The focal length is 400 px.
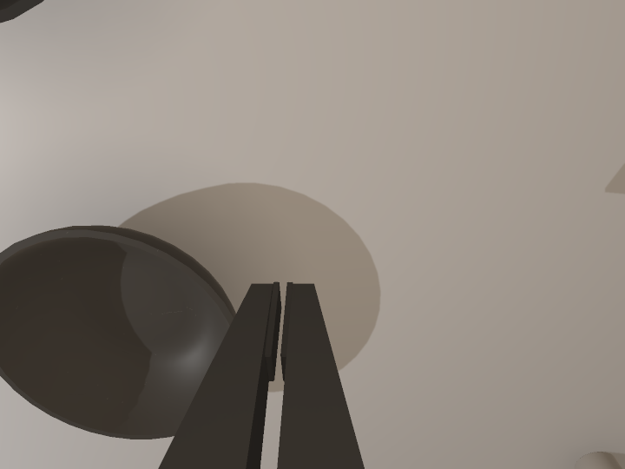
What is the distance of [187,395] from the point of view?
20.2 cm

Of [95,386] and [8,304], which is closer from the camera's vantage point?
[8,304]

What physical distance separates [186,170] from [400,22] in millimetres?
102

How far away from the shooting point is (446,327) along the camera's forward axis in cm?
20.3

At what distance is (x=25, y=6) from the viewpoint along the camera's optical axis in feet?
0.39

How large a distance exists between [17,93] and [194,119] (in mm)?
69

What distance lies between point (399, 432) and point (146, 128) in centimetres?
21.2

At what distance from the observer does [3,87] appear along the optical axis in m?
0.16

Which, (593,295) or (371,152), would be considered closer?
(371,152)

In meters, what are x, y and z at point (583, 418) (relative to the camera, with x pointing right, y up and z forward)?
(0.154, -0.104, 0.229)

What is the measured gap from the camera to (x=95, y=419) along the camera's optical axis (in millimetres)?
195

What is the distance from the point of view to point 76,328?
0.659 ft

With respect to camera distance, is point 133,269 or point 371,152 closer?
point 371,152

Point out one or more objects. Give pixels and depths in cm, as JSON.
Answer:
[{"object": "bowl", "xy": [108, 328], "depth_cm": 20.5}]

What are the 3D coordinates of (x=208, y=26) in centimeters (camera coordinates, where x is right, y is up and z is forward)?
(-3.8, 7.5, 14.7)

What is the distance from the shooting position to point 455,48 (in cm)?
14.7

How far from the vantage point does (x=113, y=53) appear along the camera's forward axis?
0.15 m

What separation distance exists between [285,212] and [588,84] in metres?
0.13
